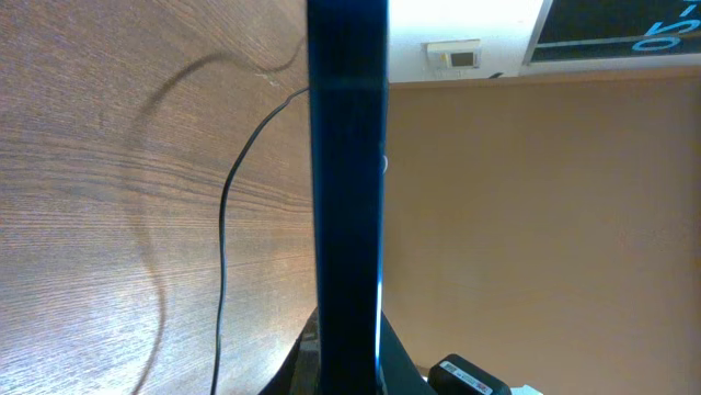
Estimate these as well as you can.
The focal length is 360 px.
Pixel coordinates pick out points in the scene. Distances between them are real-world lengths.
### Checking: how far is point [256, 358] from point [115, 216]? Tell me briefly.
Straight-line distance, point [256, 358] to point [115, 216]: 0.297 m.

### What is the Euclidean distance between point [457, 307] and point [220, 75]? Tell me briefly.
The straight-line distance between point [457, 307] and point [220, 75] is 0.857 m.

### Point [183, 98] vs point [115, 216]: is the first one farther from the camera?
Yes.

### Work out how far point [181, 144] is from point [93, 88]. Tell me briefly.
Between point [181, 144] and point [93, 88], the distance is 0.089 m.

